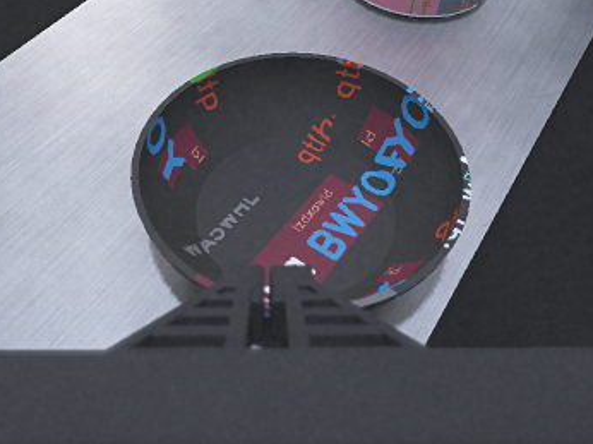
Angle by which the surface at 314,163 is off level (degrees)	0°
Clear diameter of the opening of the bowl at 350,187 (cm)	9.9 cm
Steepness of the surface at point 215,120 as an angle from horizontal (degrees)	52°
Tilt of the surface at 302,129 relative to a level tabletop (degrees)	40°
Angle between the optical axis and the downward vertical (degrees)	36°
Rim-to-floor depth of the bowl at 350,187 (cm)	2.5 cm
